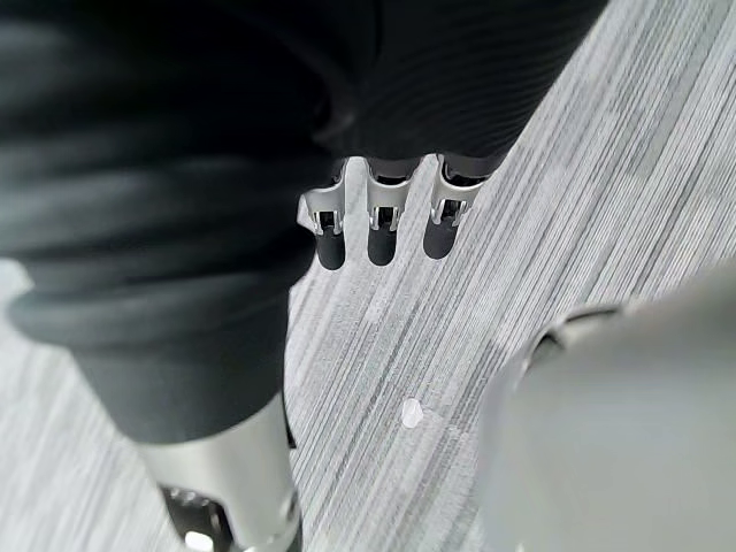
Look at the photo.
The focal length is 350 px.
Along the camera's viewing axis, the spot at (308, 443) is 761 mm out.
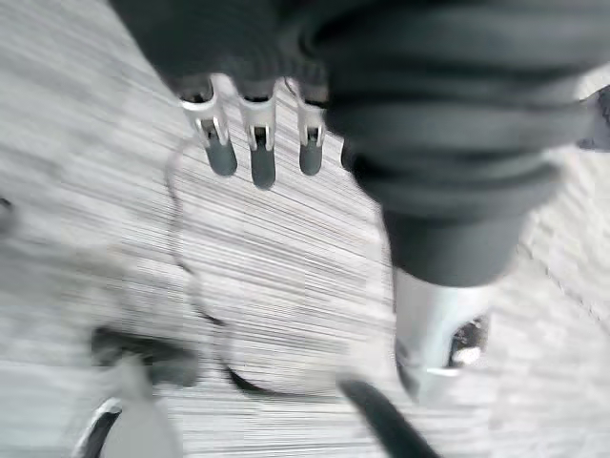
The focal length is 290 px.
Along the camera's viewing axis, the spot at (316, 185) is 679 mm out.
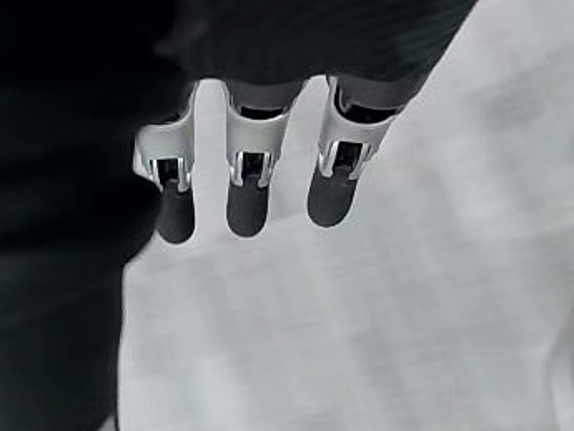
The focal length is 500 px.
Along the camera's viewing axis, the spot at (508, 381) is 538 mm out.
